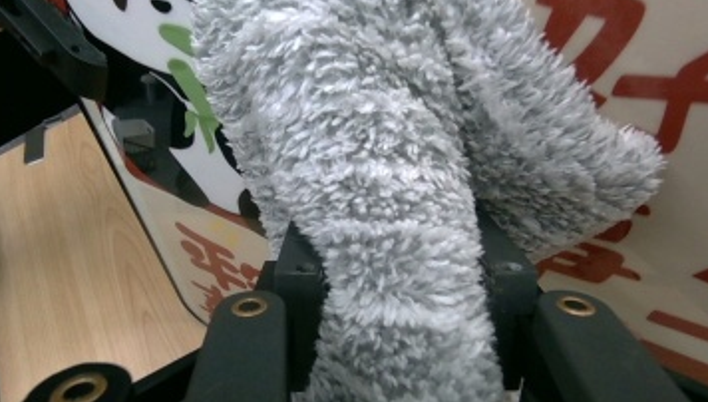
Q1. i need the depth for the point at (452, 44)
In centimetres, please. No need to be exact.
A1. 8 cm

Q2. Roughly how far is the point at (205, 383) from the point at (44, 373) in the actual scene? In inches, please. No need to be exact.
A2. 15 in

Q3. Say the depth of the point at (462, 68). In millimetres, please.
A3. 81 mm

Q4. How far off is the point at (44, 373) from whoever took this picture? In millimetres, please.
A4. 336 mm

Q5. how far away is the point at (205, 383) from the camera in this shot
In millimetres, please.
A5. 54 mm

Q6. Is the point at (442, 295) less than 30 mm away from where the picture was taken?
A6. No

